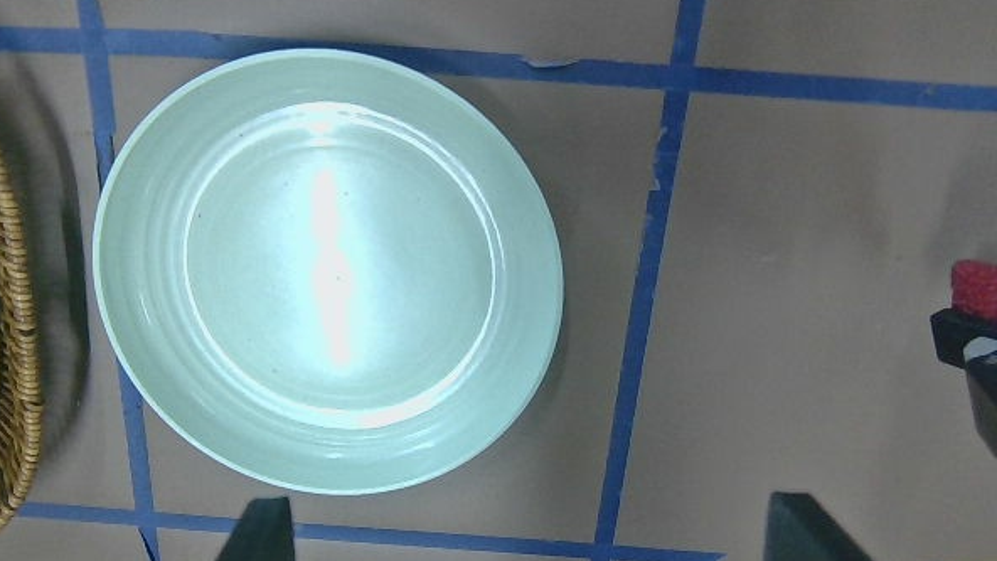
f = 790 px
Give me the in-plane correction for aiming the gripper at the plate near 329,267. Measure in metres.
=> left: 0.078 and up: 0.024
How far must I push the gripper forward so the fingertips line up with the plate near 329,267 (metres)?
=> 0.194
